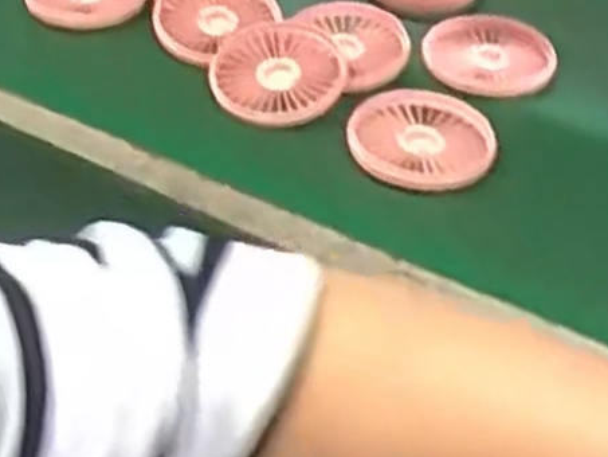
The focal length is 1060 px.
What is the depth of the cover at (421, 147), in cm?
66.8
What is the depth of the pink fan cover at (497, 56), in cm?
73.6
